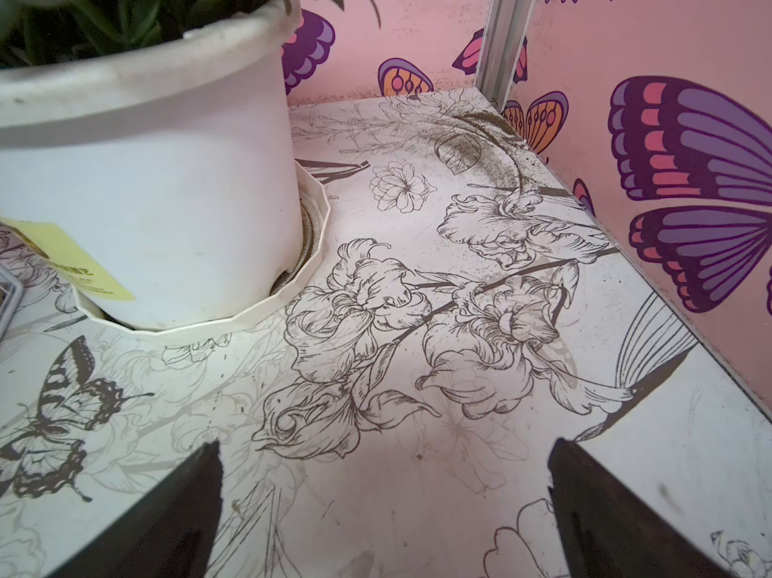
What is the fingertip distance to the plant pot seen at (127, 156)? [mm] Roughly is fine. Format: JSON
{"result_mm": 125}
